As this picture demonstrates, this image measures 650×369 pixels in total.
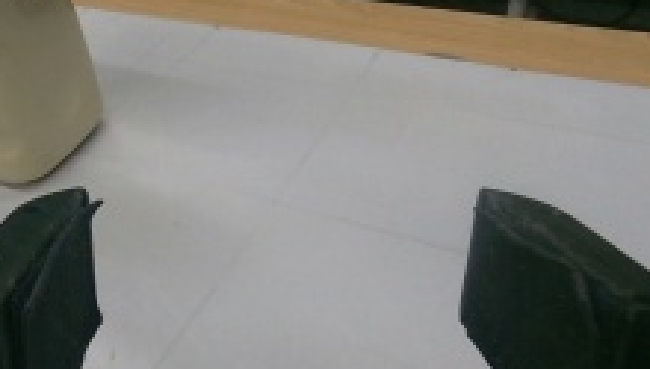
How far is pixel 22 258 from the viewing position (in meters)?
0.07

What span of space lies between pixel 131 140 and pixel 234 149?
6.3cm

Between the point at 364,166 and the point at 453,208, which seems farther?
the point at 364,166

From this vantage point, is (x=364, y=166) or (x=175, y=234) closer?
(x=175, y=234)

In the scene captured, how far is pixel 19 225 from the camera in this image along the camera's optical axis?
84 mm

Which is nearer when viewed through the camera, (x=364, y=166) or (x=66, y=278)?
(x=66, y=278)

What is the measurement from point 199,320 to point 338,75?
0.19m

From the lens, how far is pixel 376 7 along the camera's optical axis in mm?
501

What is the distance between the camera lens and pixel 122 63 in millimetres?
425

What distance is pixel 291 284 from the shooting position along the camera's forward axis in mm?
275

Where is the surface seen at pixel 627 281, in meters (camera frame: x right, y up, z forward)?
(0.034, -0.011, 0.077)

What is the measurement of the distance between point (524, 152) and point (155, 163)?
18.9 centimetres

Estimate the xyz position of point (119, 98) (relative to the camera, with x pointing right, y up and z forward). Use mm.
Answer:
(-129, 54, 394)

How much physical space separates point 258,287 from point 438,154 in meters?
0.12

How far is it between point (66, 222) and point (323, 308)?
0.19 m

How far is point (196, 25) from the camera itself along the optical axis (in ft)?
1.51

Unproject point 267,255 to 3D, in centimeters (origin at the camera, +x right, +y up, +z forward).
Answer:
(-2.6, -3.2, 28.9)

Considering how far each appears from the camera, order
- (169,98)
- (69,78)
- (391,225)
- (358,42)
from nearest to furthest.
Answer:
(391,225) < (69,78) < (169,98) < (358,42)

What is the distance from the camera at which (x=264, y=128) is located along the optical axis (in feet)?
1.18

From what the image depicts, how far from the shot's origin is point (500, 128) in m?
0.35

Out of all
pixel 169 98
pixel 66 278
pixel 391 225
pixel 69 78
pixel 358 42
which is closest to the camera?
pixel 66 278

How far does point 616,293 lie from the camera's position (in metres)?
0.07

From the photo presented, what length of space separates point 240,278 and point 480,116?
6.42 inches
